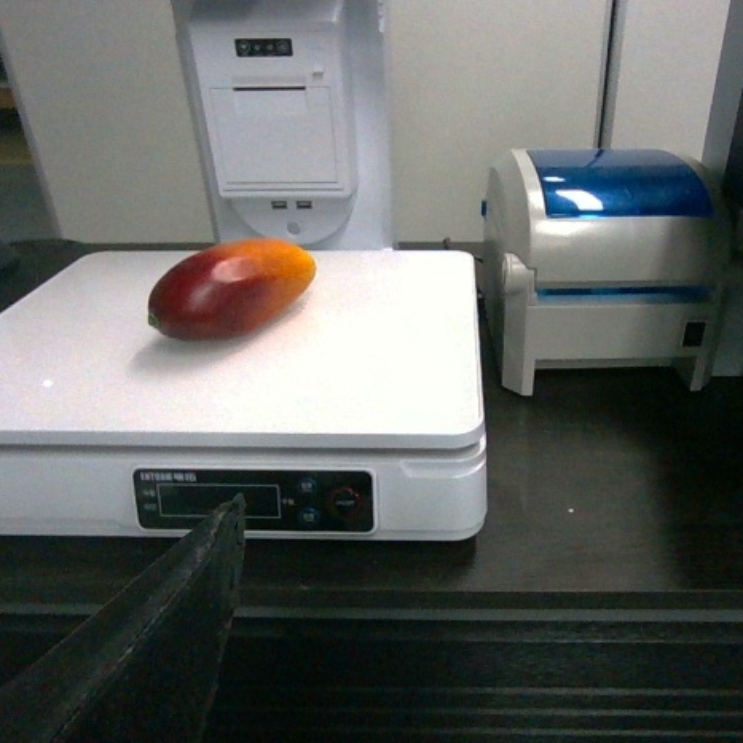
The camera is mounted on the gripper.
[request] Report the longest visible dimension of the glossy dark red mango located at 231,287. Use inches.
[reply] 4.5 in
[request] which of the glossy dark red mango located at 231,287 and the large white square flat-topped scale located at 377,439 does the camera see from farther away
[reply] the glossy dark red mango
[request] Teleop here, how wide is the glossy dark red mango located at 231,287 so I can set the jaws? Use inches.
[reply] 2.4 in
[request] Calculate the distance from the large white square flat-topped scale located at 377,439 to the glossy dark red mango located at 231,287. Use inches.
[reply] 5.7 in
